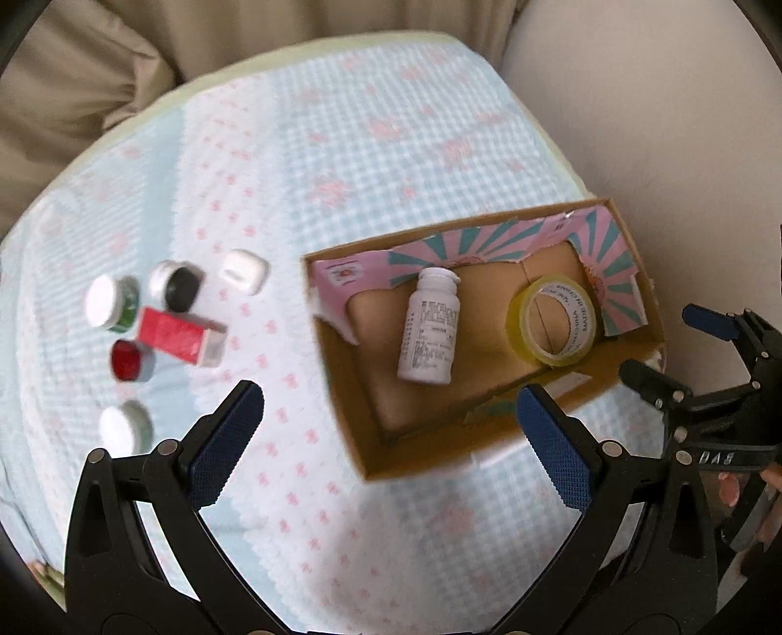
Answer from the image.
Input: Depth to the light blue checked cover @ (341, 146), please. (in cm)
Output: 35.2 cm.
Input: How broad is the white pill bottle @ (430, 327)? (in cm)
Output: 4.6 cm.
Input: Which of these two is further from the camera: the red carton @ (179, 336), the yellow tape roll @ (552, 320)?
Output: The yellow tape roll.
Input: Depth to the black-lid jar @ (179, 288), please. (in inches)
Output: 10.9 in.
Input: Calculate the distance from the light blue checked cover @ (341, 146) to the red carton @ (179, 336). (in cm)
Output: 30.0 cm.
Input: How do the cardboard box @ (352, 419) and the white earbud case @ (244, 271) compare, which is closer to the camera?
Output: The cardboard box.
